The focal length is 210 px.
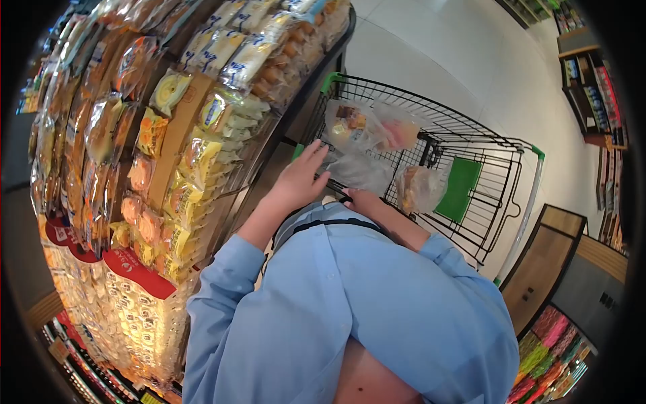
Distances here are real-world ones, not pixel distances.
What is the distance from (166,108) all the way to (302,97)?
0.46 meters

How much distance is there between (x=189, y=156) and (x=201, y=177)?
0.06 meters

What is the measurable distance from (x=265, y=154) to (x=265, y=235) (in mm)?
403

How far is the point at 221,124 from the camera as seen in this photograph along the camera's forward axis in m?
0.41

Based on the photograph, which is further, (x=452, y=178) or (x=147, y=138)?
(x=452, y=178)

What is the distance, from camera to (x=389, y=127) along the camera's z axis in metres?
0.77

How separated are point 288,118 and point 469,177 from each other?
29.00 inches

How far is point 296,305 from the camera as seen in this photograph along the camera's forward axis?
24.9 cm

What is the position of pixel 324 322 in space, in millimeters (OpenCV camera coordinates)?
(5, 147, 213)

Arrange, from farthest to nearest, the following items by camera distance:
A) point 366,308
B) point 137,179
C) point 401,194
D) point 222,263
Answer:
point 401,194, point 137,179, point 222,263, point 366,308

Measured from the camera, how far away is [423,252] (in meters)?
0.38

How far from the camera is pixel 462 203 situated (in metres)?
0.69

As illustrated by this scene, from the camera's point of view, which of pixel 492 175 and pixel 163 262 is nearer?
pixel 163 262

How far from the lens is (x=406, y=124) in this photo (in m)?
0.75

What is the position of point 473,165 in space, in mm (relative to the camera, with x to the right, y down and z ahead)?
(613, -130, 658)

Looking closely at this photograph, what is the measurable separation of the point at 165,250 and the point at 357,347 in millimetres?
552

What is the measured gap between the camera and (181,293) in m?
0.53

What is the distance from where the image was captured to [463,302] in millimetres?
196

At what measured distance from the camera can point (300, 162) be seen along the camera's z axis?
425 millimetres

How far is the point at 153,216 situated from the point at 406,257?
1.872 feet

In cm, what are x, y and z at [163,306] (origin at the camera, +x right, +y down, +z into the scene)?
(-51.1, 35.2, 45.9)

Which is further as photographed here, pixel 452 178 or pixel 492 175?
pixel 452 178

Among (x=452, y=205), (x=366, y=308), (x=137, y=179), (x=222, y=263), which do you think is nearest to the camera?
(x=366, y=308)
